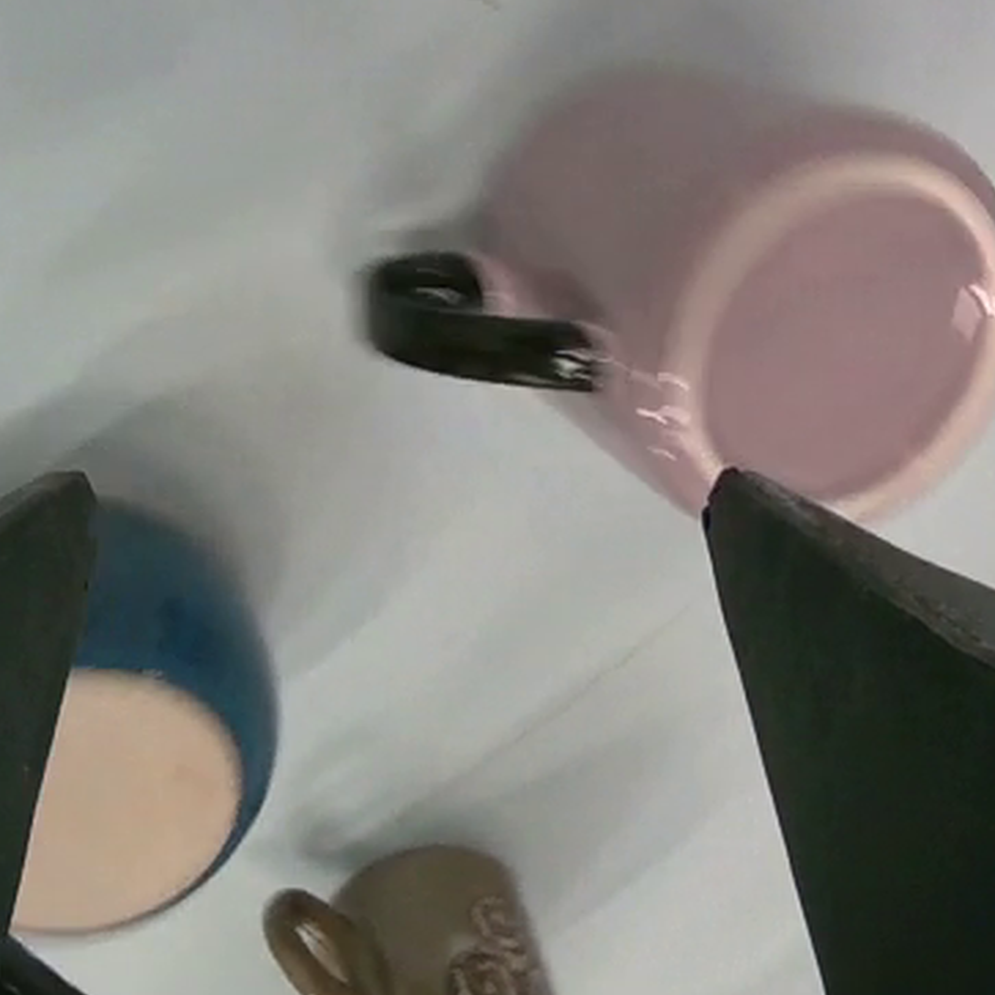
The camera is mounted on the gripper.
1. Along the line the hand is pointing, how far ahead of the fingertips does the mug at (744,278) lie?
About 4.7 centimetres
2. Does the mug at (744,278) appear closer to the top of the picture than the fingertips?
Yes
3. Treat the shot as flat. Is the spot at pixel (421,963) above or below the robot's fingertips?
Below
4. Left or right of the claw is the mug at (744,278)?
Right
